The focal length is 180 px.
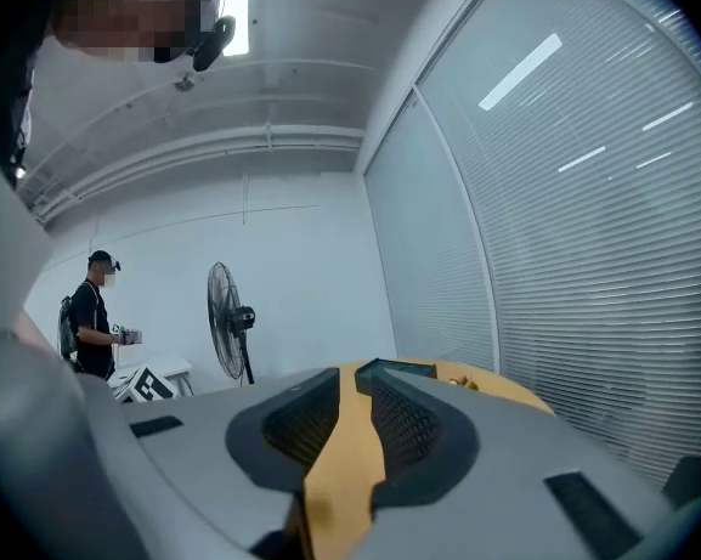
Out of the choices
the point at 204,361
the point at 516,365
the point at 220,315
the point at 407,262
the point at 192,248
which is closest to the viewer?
the point at 516,365

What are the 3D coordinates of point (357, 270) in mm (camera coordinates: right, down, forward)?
(78, -105, 1976)

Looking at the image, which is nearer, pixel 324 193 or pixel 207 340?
pixel 207 340

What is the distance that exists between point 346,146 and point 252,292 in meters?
1.925

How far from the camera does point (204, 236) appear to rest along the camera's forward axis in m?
1.761

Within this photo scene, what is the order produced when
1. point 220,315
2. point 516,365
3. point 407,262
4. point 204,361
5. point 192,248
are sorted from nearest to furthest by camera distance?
1. point 516,365
2. point 220,315
3. point 407,262
4. point 204,361
5. point 192,248

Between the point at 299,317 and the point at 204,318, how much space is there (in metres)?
1.028

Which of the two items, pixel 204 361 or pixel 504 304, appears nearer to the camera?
pixel 504 304

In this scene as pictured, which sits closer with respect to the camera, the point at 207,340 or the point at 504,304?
the point at 504,304

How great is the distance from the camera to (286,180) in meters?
2.038

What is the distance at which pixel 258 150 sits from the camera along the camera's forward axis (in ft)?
5.394

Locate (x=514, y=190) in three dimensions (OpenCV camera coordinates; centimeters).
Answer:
(66.4, -36.9, 54.5)

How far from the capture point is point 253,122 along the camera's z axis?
1.816m

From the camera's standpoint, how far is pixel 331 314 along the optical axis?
73.16 inches

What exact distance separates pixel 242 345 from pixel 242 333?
0.291ft

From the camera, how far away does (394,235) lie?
1.552 m

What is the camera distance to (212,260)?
1.742 metres

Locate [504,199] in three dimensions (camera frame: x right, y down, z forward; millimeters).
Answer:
(653, -343, 599)

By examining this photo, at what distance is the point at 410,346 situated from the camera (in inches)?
60.36

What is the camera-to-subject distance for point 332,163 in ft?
7.191

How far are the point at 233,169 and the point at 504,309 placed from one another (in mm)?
2969

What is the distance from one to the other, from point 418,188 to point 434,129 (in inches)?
15.69

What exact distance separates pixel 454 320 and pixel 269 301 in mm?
1654
